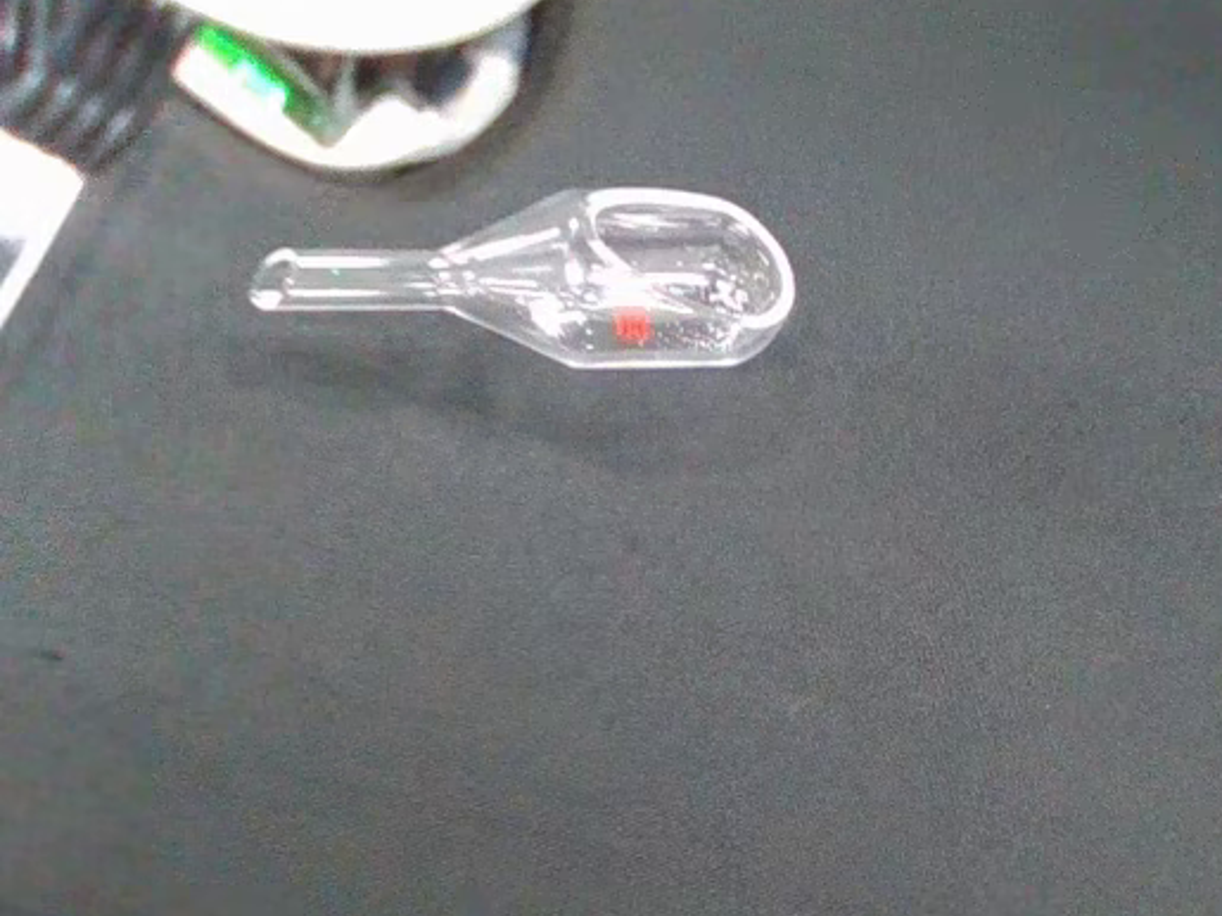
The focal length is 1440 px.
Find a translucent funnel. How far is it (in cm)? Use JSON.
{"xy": [620, 276], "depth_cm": 30.6}
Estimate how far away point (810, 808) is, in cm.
26.8
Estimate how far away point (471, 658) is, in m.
0.269
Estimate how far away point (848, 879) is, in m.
0.264
